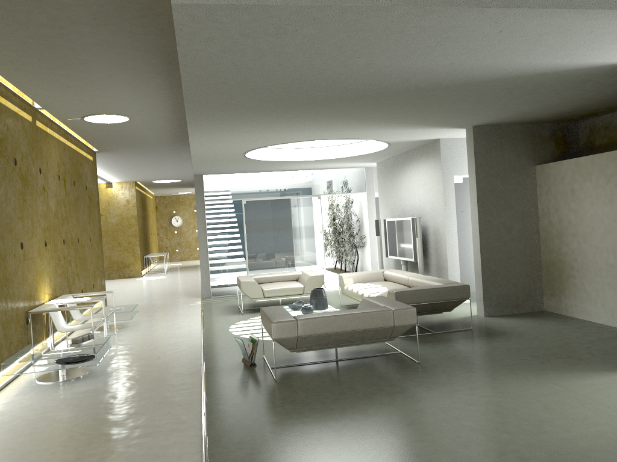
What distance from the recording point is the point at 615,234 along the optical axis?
6304 mm

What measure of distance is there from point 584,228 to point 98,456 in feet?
20.0

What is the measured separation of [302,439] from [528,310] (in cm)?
511

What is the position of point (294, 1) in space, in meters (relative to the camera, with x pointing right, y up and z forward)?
(-0.07, 1.26, 2.94)

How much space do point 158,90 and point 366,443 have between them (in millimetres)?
5084

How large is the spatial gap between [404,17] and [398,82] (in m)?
1.58

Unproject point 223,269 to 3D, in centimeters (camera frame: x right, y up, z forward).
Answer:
(-188, -86, 1179)

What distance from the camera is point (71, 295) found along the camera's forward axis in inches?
309

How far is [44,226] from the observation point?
7.35 meters

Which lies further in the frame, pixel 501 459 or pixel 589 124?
pixel 589 124

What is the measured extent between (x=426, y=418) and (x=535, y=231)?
4.68 metres

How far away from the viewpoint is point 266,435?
3.82 meters

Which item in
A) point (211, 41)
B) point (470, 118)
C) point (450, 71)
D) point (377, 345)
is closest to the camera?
point (211, 41)

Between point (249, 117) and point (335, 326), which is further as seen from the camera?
point (249, 117)

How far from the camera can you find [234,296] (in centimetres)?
1154

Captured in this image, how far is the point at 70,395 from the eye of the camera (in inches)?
201

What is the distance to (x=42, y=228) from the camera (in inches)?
285

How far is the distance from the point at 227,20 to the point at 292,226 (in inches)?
356

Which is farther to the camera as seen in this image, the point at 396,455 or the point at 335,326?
the point at 335,326

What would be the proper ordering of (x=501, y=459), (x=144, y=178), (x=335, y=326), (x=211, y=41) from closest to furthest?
(x=501, y=459) → (x=211, y=41) → (x=335, y=326) → (x=144, y=178)

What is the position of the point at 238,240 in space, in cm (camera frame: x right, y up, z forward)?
(-154, -22, 1186)

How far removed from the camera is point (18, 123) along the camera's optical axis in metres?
6.54

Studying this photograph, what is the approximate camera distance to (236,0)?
9.42 feet
